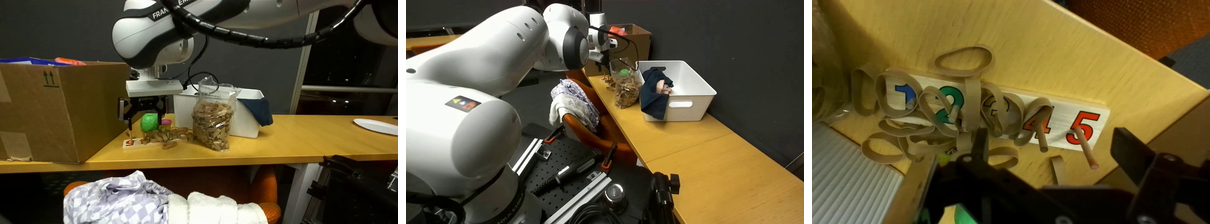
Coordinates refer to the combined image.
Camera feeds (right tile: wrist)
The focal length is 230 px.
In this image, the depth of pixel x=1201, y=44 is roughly one hundred centimetres.
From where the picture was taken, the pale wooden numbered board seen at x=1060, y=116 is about twenty-three centimetres away.
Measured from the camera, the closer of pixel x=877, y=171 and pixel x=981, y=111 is pixel x=981, y=111.
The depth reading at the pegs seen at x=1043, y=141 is twenty centimetres.
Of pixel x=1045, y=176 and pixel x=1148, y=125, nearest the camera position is pixel x=1148, y=125.
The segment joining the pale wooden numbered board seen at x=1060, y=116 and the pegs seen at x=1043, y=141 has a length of four centimetres.
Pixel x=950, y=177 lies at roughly eleven centimetres from the camera.
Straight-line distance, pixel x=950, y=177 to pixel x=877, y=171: twenty centimetres.
